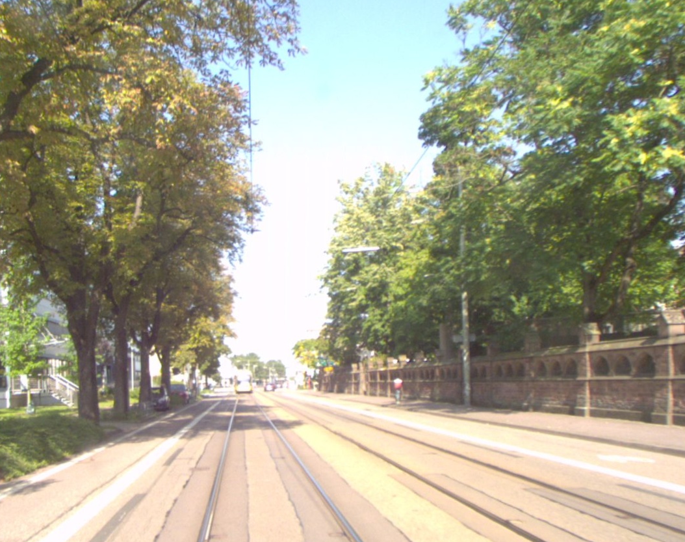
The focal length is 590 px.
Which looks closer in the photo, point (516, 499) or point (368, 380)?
point (516, 499)

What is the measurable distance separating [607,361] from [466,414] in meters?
7.05

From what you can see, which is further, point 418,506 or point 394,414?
point 394,414

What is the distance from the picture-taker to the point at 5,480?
9.24 m

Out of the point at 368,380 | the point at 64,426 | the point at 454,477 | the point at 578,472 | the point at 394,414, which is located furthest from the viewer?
the point at 368,380

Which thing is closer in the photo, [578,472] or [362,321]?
[578,472]

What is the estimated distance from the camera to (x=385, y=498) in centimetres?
804

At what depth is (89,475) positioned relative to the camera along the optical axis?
32.5 feet

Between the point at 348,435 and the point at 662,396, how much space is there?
308 inches

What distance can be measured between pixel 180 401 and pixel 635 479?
3503cm

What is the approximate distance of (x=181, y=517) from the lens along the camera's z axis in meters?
6.66

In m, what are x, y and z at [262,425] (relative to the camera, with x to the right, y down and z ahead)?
(-3.02, 5.65, 21.27)

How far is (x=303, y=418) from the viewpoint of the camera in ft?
79.3

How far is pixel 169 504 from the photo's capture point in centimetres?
739

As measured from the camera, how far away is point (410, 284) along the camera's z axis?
4728 centimetres

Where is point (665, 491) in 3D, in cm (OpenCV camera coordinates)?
(434, 306, 860)

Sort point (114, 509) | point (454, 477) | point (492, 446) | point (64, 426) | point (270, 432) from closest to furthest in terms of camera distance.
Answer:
point (114, 509) < point (454, 477) < point (492, 446) < point (64, 426) < point (270, 432)

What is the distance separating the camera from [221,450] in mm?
13299

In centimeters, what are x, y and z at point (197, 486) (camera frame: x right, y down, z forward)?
(-229, 336, 872)

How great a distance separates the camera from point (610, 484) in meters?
9.20

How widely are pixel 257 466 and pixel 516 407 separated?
50.4 feet

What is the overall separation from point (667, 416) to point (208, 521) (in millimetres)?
13349

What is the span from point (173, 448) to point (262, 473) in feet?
15.1
